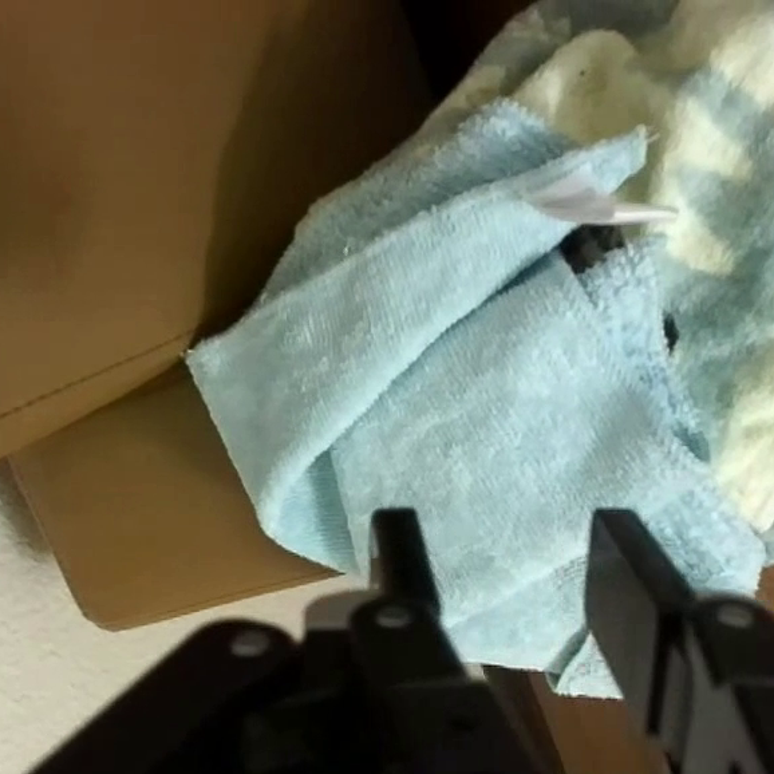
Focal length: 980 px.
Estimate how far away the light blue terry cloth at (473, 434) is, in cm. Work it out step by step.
True size ≈ 13.7 cm
Opposite edges: (265, 530), (665, 347)
Size in the image = √((665 - 265)² + (530 - 347)²) = 440 px
Depth = focal length · true size / size in the image = 980 · 13.7 / 440 = 30.5 cm
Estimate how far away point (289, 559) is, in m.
0.38
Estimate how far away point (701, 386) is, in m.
0.30
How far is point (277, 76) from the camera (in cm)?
36.6
